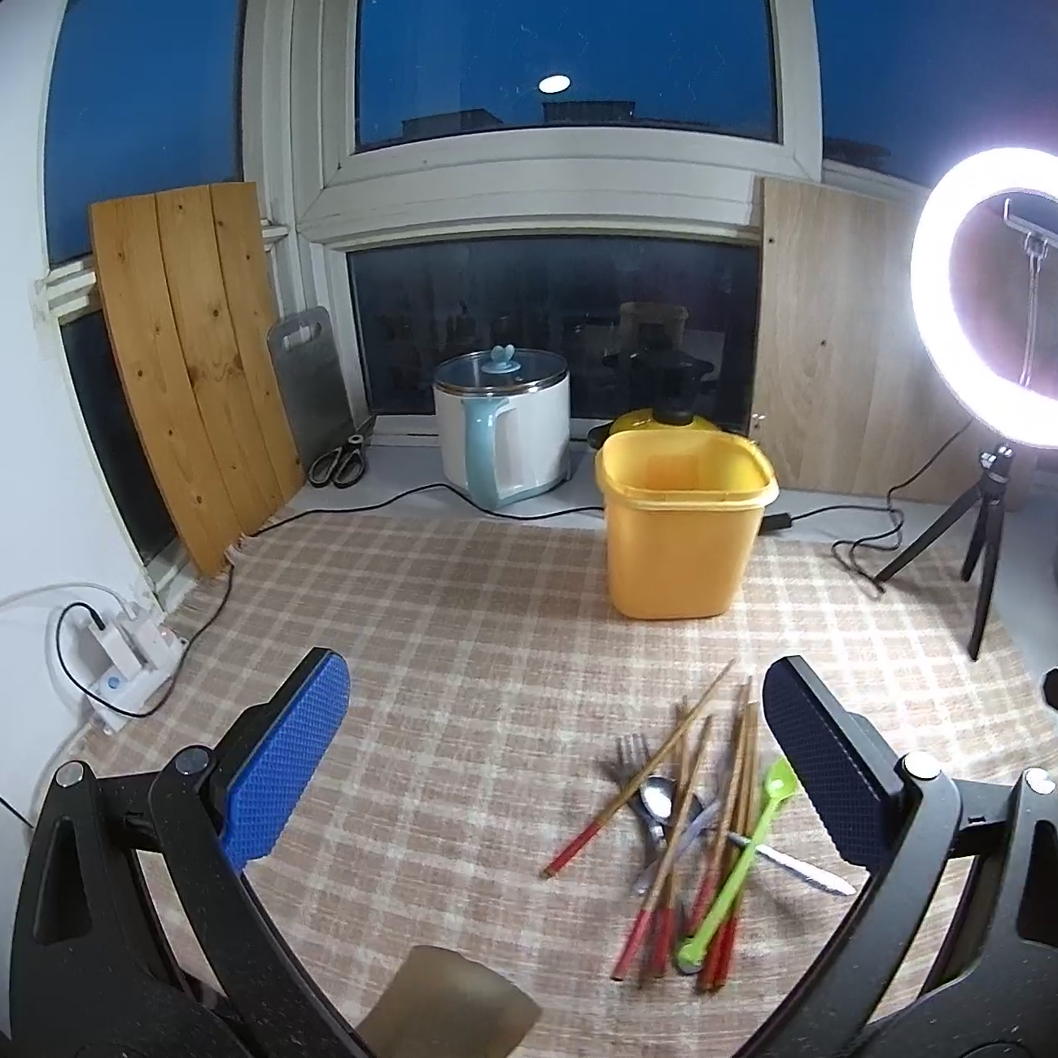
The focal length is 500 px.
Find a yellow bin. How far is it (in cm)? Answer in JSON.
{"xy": [687, 497], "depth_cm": 36.3}
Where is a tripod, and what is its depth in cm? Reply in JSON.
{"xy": [936, 531], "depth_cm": 40.6}
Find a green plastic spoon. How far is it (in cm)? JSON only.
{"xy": [782, 784], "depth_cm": 29.3}
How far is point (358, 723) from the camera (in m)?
0.35
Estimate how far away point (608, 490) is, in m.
0.38
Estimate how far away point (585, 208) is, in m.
0.55
